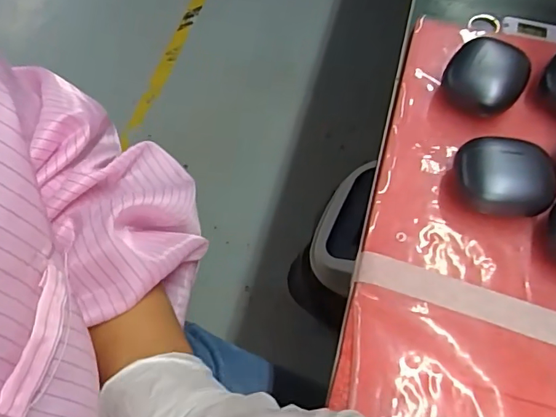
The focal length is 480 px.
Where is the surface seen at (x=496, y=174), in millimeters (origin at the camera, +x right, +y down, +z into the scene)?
(128, -20, 281)

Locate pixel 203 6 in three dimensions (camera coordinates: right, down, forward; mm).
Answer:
(-233, -630, 1496)

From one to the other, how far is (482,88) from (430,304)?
147 mm

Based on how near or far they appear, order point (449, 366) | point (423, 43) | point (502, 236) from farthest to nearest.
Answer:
point (423, 43) > point (502, 236) > point (449, 366)

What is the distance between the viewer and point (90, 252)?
0.218 metres

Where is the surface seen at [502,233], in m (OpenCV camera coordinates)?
(0.137, 0.015, 0.292)

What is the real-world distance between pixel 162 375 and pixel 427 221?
0.591 feet

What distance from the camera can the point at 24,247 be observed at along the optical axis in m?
0.141

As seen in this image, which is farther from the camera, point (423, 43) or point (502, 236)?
point (423, 43)

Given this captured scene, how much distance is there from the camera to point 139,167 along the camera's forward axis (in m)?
0.283

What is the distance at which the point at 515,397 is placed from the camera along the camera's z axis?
24.9 centimetres

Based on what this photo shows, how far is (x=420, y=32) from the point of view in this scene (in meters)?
0.365

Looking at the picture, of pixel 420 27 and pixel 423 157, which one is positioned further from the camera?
pixel 420 27

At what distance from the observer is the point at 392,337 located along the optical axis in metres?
0.266

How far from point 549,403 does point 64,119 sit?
0.965 ft

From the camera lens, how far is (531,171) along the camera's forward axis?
281 mm

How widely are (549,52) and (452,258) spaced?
0.177m

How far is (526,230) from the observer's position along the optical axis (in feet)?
0.961

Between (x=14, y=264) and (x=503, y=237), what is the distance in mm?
261

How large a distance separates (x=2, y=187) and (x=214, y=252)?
98.5 cm

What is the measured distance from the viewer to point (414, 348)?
263mm

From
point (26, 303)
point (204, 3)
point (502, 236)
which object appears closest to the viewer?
point (26, 303)

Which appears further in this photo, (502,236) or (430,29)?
(430,29)
